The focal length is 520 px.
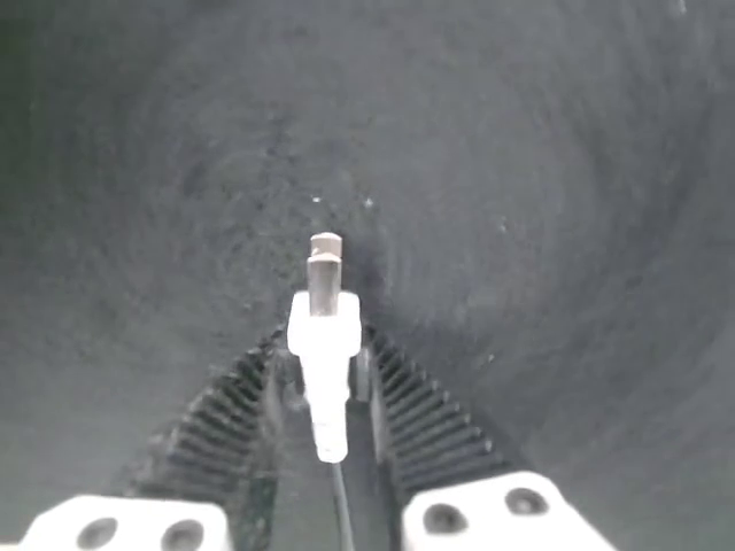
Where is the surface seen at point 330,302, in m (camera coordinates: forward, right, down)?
(0.105, -0.006, 0.007)

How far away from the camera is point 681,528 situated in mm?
149

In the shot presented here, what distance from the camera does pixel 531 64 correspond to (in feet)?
0.329

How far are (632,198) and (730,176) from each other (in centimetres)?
2.1

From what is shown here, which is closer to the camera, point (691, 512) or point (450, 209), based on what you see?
point (450, 209)

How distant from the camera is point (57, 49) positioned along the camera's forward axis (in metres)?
0.096

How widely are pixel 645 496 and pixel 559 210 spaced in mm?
89

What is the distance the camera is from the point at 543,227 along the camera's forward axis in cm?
11.3

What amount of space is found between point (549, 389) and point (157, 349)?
0.094 metres

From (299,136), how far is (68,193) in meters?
0.048

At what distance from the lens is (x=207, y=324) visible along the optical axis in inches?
4.66

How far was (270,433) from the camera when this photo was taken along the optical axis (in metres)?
0.094

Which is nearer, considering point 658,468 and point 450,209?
point 450,209

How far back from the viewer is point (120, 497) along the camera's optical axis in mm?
76

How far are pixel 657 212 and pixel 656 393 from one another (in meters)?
0.048

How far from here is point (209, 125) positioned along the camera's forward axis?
102mm

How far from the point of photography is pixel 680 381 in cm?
12.9

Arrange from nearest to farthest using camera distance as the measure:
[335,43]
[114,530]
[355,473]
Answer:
[114,530] < [335,43] < [355,473]

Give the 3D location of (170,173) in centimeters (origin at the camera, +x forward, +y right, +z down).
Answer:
(10.5, -3.8, -1.9)

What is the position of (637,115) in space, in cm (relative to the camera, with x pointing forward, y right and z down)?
(10.5, 5.5, -3.0)

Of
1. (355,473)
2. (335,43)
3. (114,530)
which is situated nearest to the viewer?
(114,530)

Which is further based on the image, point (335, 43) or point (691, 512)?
point (691, 512)

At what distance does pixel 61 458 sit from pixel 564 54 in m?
0.147
